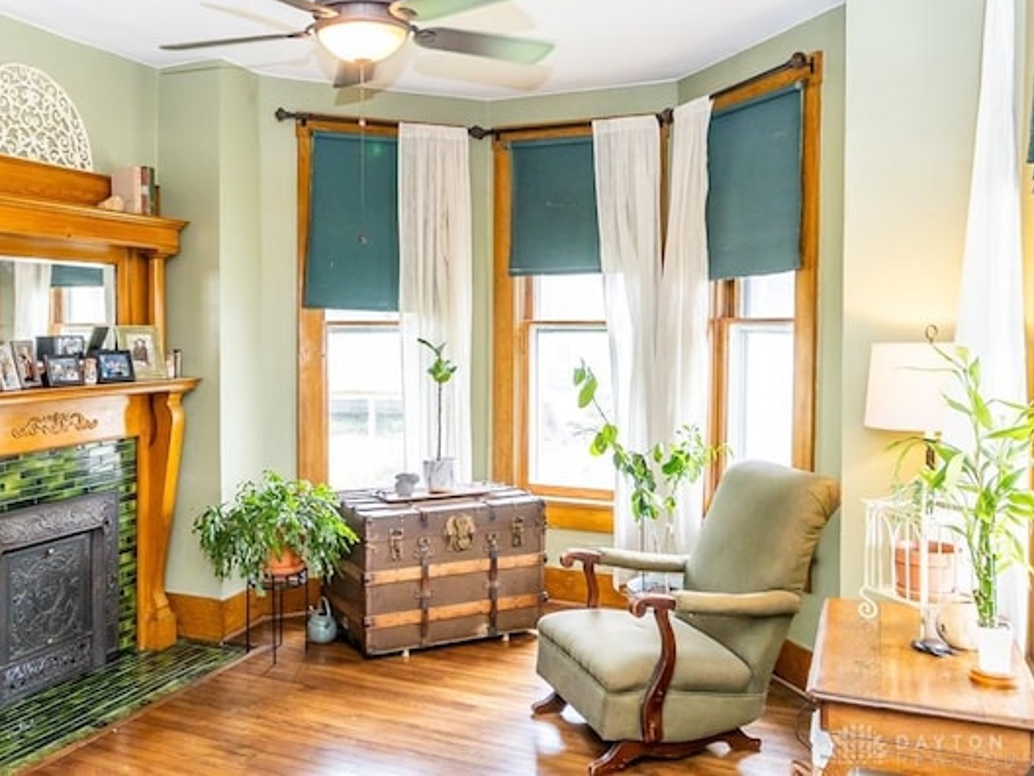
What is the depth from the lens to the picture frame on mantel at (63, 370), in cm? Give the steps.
Edges: (44, 370), (83, 370)
True size across the view ~ 16.1 cm
Size in the image = 83 - 44 = 39 px
Focal length ~ 880 px
Depth = focal length * true size / size in the image = 880 * 16.1 / 39 = 363.3 cm
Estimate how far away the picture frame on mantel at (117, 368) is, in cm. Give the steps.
Edges: (96, 366), (133, 366)
True size across the view ~ 16.4 cm
Size in the image = 133 - 96 = 37 px
Depth = focal length * true size / size in the image = 880 * 16.4 / 37 = 390.1 cm
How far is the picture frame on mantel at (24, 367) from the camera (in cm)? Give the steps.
Edges: (20, 340), (34, 388)
True size across the view ~ 20.0 cm
Size in the image = sqrt((34 - 20)**2 + (388 - 340)**2) = 50 px
Depth = focal length * true size / size in the image = 880 * 20.0 / 50 = 352.0 cm
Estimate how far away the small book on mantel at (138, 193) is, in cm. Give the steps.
Edges: (135, 165), (135, 213)
True size across the view ~ 22.2 cm
Size in the image = 213 - 165 = 48 px
Depth = focal length * true size / size in the image = 880 * 22.2 / 48 = 407.0 cm
